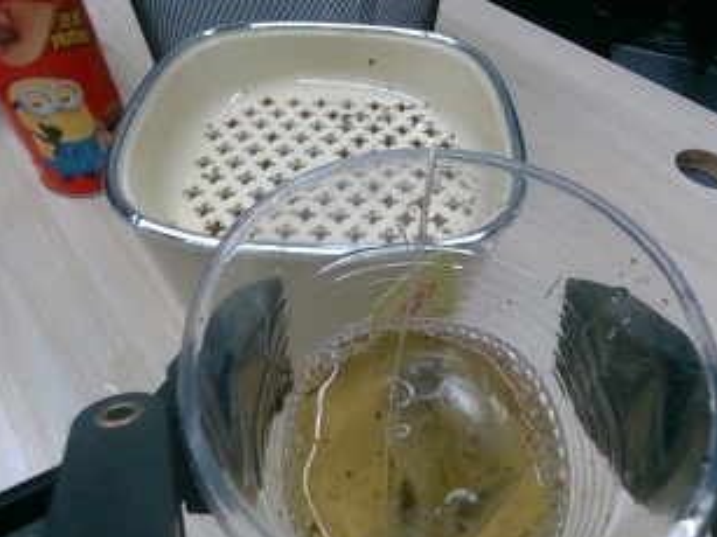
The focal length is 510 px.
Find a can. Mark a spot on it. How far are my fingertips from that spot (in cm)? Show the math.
Where the fingertips would meet: pixel (417, 309), depth ≈ 11.2 cm
Can: pixel (26, 40), depth ≈ 25.8 cm
Ahead = object depth − fingertip depth = 25.8 − 11.2 = 14.6 cm
Right of the fingertips ≈ -18.8 cm
Down from the fingertips ≈ -12.9 cm
Total distance = √(ahead² + right² + down²) = √(14.6² + (-18.8)² + (-12.9)²) = 27.1 cm
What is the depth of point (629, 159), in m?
0.397
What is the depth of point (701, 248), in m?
0.339
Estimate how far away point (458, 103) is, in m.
0.226
